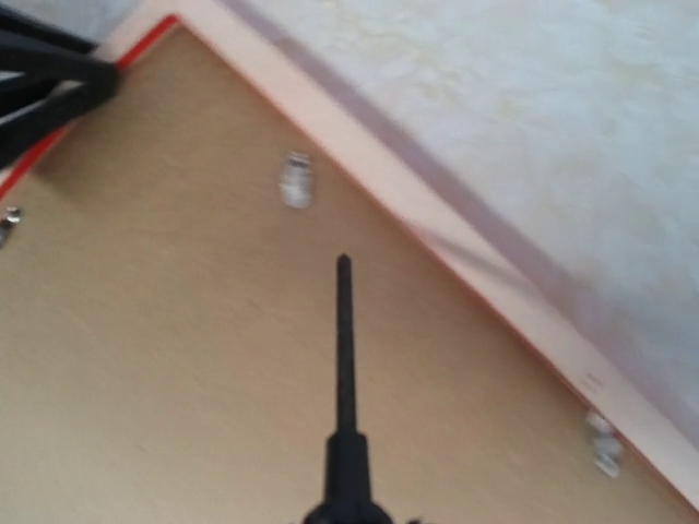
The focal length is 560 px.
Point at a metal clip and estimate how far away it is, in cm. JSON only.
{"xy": [296, 178], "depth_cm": 21.4}
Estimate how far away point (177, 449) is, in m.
0.202
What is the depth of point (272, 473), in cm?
19.6
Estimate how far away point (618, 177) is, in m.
0.213
